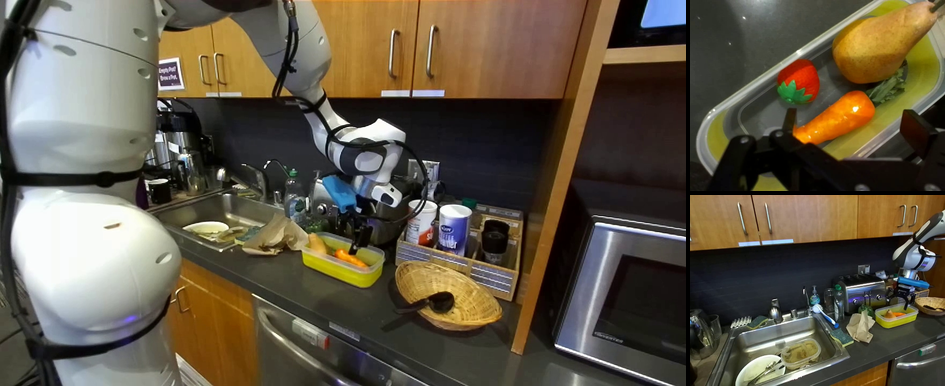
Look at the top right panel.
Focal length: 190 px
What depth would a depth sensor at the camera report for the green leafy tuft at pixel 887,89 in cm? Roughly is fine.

22

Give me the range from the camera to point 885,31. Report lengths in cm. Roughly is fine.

15

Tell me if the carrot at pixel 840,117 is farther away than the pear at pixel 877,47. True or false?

True.

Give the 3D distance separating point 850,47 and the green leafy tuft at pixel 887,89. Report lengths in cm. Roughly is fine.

8

